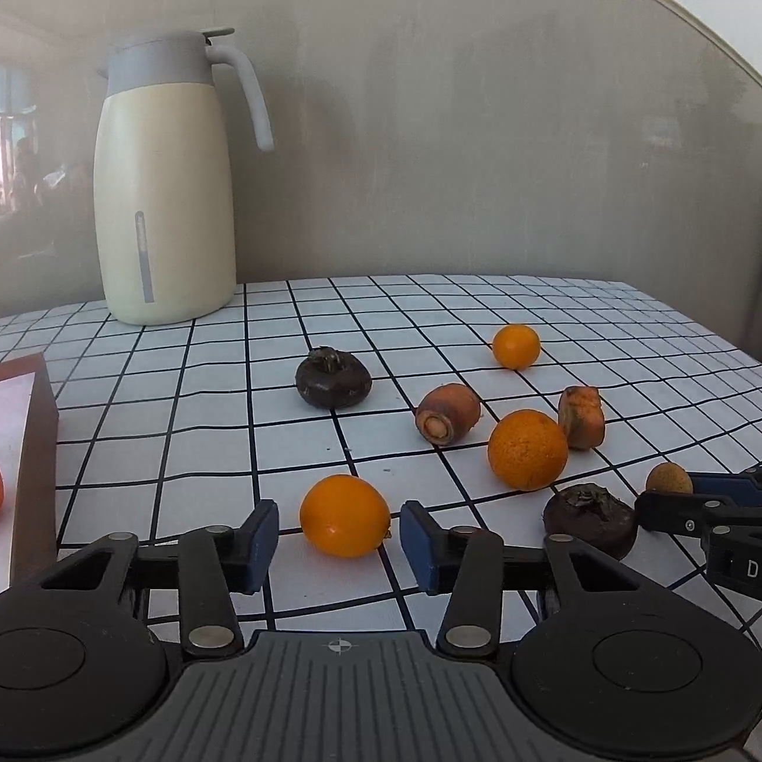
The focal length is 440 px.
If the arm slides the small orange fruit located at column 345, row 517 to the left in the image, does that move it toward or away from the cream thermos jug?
Toward

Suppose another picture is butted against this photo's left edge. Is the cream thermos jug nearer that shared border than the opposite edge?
Yes

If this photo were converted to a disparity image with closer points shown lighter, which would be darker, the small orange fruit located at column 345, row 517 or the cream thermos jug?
The cream thermos jug

